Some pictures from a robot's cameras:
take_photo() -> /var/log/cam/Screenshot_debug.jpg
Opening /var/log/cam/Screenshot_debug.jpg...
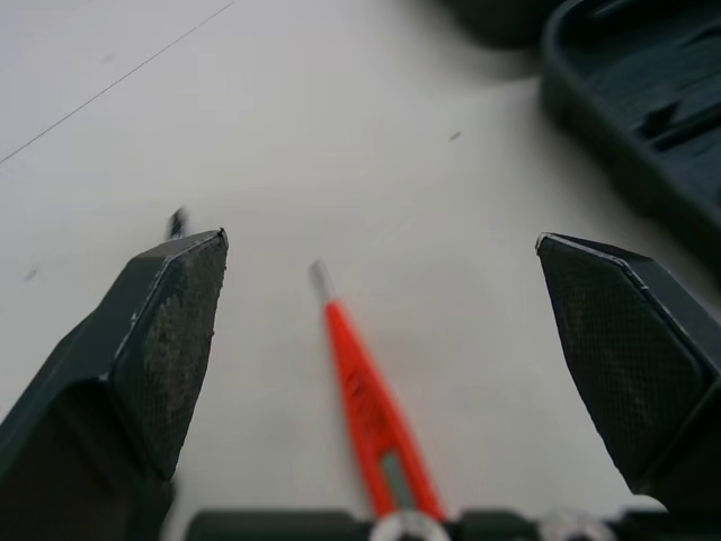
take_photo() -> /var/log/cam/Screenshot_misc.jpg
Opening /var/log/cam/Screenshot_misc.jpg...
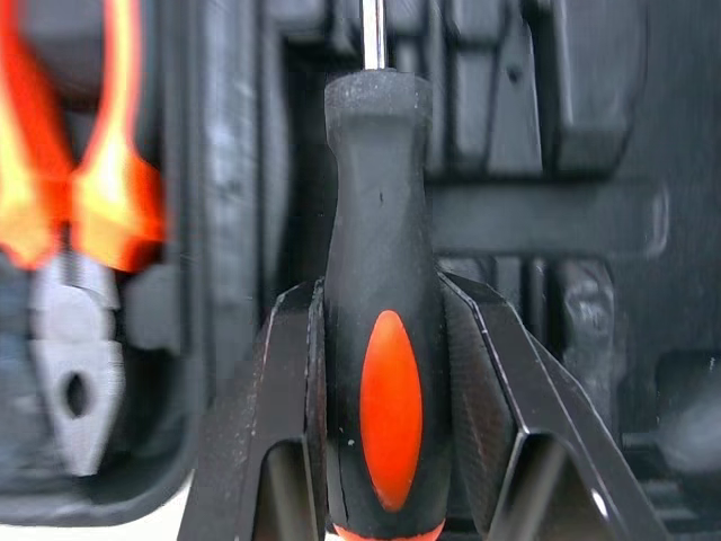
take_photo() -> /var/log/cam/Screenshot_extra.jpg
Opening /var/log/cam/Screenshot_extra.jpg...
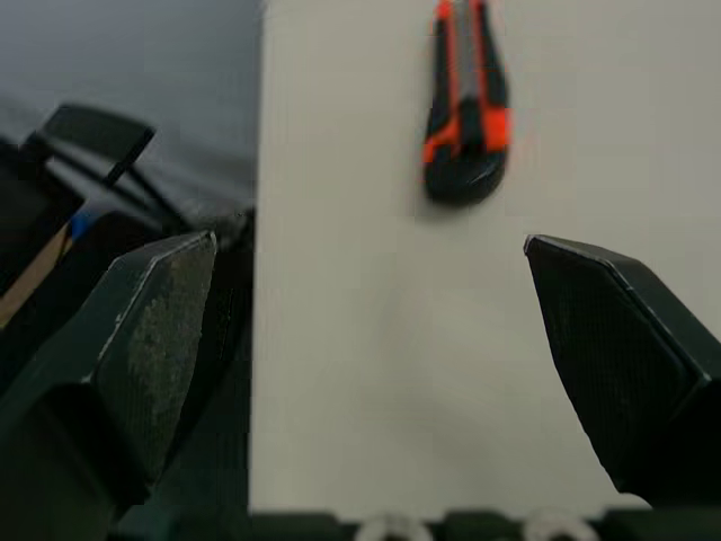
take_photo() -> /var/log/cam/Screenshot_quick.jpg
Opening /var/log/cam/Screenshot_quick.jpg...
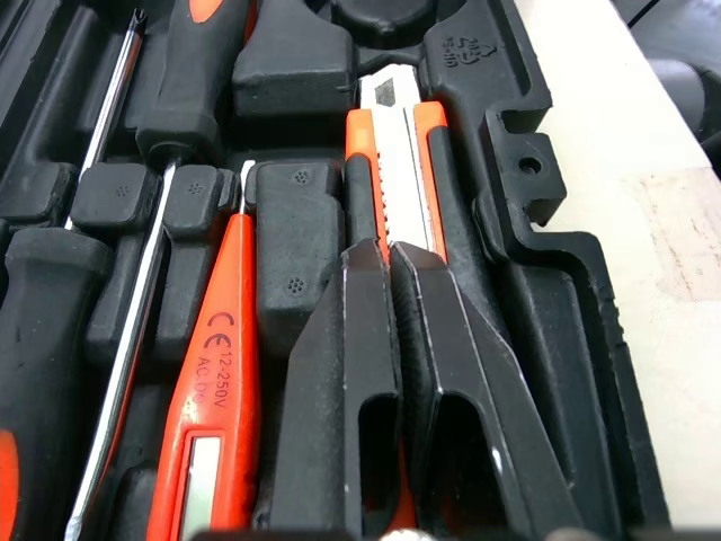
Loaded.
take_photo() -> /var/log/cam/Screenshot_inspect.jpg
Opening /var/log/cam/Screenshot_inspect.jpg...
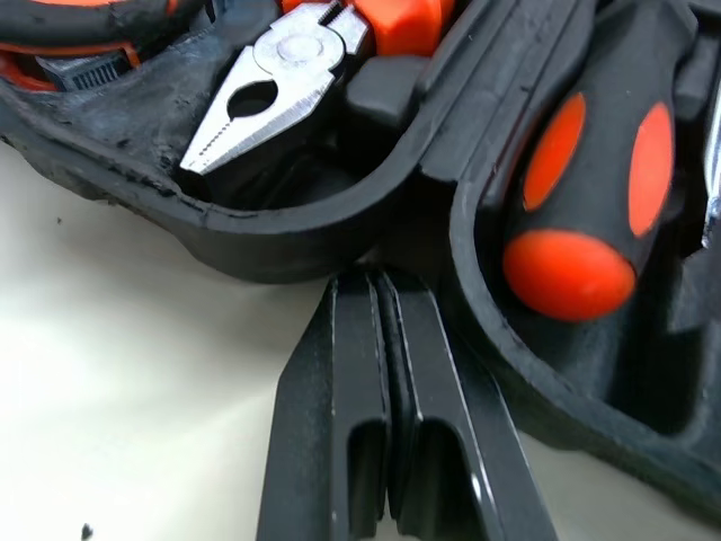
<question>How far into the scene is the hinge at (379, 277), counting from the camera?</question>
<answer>8.0 cm</answer>
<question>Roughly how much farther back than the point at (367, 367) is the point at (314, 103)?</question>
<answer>2.2 cm</answer>
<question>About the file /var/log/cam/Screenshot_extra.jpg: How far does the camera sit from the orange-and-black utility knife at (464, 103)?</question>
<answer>22.4 cm</answer>
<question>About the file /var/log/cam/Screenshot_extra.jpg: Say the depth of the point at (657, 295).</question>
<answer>6.5 cm</answer>
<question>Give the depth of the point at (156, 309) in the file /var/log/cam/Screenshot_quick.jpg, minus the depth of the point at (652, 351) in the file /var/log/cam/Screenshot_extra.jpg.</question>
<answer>4.7 cm</answer>
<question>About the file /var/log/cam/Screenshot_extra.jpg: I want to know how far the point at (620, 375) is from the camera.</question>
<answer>6.7 cm</answer>
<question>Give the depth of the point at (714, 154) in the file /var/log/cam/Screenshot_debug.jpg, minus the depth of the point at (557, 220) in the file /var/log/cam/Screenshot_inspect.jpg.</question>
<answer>7.4 cm</answer>
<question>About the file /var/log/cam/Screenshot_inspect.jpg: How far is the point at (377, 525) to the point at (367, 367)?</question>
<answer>3.0 cm</answer>
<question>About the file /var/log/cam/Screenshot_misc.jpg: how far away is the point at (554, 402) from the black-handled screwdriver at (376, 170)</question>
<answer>4.8 cm</answer>
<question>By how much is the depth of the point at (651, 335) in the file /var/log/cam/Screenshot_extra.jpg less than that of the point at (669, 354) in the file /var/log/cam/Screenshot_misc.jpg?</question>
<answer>5.7 cm</answer>
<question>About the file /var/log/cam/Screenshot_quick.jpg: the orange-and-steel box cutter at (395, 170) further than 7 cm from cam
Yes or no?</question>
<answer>Yes</answer>
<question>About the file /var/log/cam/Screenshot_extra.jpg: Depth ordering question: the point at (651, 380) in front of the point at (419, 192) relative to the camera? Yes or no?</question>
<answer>Yes</answer>
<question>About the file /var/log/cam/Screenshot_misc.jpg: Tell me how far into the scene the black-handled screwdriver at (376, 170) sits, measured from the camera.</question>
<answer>8.1 cm</answer>
